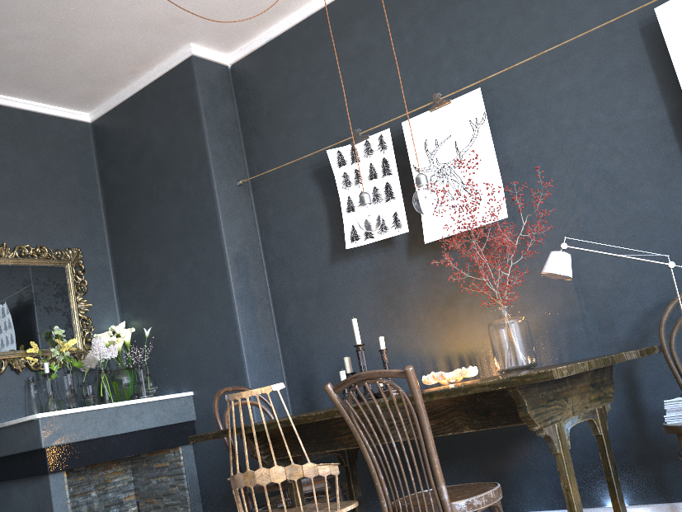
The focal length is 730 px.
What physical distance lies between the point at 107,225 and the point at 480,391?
11.5ft

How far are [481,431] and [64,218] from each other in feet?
9.74

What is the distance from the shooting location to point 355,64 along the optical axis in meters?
4.08

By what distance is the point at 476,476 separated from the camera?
3534 millimetres

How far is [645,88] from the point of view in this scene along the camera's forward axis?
3.12 m

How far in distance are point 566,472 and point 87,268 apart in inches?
137

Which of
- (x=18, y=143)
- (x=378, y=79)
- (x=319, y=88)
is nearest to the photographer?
(x=378, y=79)

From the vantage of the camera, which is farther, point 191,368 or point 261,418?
point 191,368

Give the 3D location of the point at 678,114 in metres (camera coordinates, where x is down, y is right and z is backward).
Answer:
(-0.58, 1.39, -3.03)

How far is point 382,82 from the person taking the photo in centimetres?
397

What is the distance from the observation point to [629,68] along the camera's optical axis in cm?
316

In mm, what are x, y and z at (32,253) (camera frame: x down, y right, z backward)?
(-14, -1882, -4472)

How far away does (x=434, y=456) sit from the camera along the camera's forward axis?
6.78ft

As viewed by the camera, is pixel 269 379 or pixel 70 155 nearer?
pixel 269 379

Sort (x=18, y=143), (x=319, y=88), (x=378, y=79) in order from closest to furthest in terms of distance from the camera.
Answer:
(x=378, y=79), (x=319, y=88), (x=18, y=143)

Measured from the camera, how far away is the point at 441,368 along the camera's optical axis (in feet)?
12.1

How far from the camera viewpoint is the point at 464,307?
361 centimetres

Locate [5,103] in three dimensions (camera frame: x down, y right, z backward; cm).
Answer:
(-96, -211, -464)

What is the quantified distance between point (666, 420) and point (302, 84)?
2.74m

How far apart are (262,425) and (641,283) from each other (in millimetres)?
1692

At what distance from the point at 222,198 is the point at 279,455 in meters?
1.84

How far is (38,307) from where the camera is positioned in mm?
4418

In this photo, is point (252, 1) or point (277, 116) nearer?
point (252, 1)
